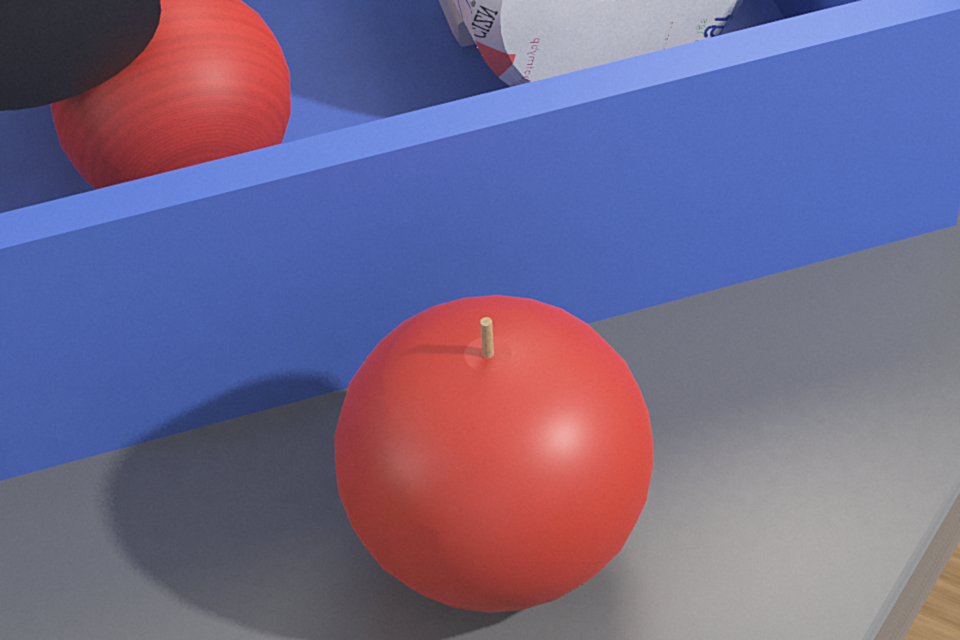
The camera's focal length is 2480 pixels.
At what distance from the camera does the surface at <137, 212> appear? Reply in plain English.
The estimated depth of the surface at <137, 212> from the camera is 55.4 cm.
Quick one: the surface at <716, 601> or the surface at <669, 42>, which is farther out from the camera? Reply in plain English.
Of the surface at <669, 42> and the surface at <716, 601>, the one farther from the camera is the surface at <669, 42>.
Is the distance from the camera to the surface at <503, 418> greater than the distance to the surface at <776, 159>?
No.
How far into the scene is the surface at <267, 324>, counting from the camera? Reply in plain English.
In camera coordinates, the surface at <267, 324> has a depth of 59.1 cm.
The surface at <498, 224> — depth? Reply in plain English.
The surface at <498, 224> lies at roughly 59.2 cm from the camera.
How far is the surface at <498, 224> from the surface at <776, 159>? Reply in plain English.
The segment joining the surface at <498, 224> and the surface at <776, 159> has a length of 7.2 cm.
